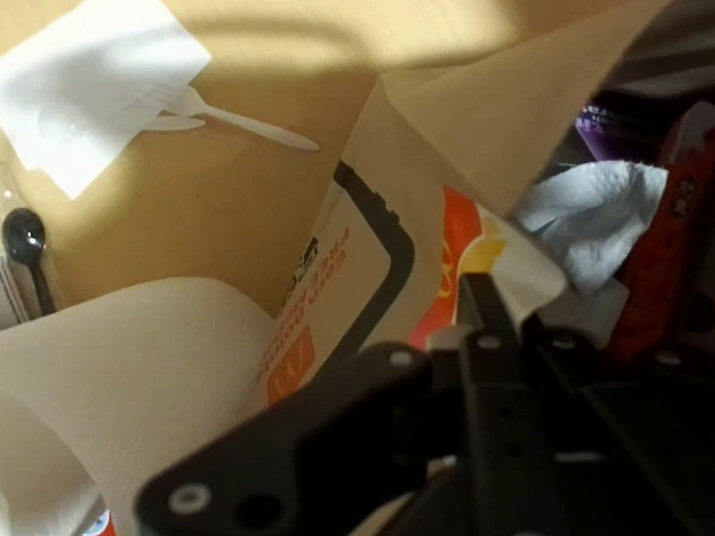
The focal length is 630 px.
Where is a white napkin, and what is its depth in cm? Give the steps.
Pixel: (91, 75)
Opposite edges: (14, 148), (166, 8)
Apparent size = sqrt((166 - 14)^2 + (148 - 8)^2) = 207 px
True size ≈ 17.5 cm
Depth = focal length * true size / apparent size = 630 * 17.5 / 207 = 53.3 cm
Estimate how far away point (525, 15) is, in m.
0.48
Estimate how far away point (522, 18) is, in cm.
48.1
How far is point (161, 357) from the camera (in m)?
0.34
